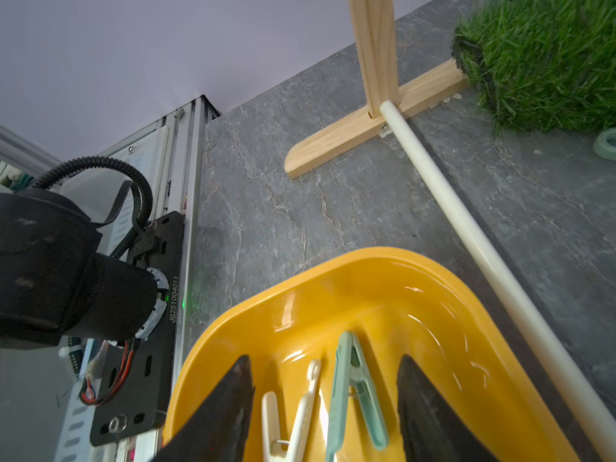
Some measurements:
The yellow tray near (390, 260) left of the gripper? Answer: no
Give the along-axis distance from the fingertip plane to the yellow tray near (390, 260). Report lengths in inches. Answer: 1.9 in
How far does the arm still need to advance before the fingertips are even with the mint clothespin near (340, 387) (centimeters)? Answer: 2.8 cm
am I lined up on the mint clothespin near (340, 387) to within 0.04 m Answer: no
